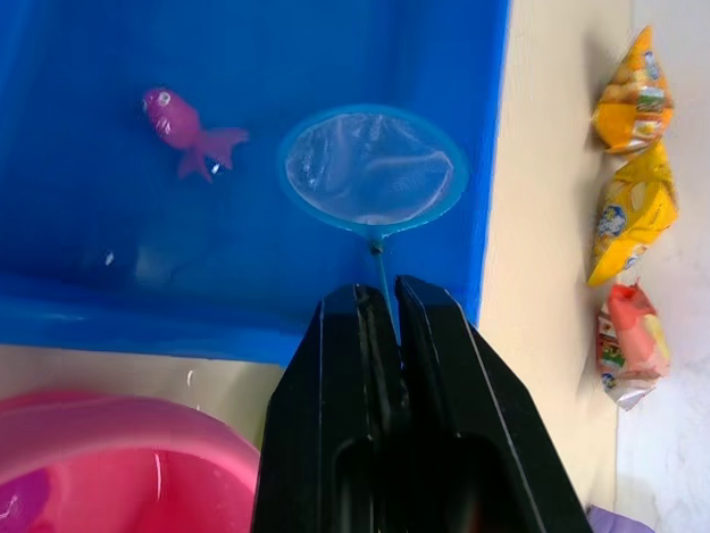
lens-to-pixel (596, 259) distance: 488mm
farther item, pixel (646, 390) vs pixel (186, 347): Pixel (646, 390)
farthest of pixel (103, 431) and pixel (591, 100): Pixel (591, 100)
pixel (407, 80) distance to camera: 256mm
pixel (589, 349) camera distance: 497mm
